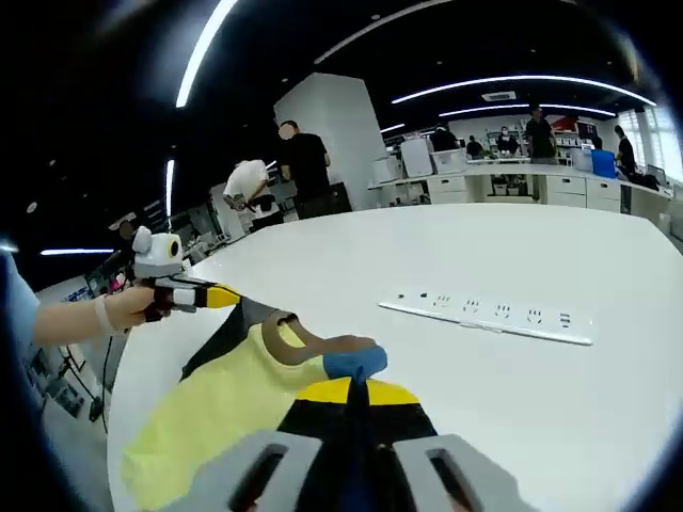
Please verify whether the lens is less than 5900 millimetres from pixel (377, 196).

yes

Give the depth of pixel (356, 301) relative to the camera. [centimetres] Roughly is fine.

roughly 35 centimetres

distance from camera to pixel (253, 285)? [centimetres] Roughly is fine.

roughly 55 centimetres

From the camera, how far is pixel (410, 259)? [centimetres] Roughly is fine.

roughly 42 centimetres

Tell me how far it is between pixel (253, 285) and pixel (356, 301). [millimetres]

roughly 335 millimetres

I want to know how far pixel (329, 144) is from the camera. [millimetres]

roughly 2414 millimetres

